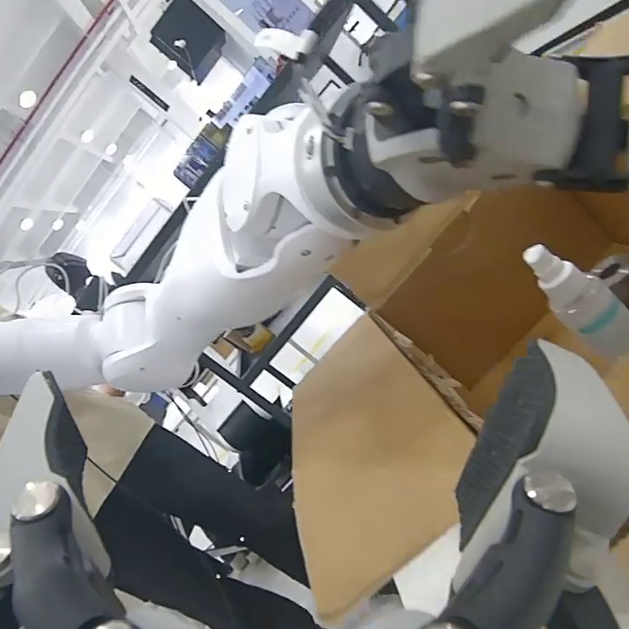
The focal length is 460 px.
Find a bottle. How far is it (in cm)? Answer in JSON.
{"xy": [582, 300], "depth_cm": 32.1}
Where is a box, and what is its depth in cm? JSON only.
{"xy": [447, 286], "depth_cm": 48.6}
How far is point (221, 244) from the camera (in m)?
0.336
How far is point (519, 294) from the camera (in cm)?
48.9
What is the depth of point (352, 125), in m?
0.223
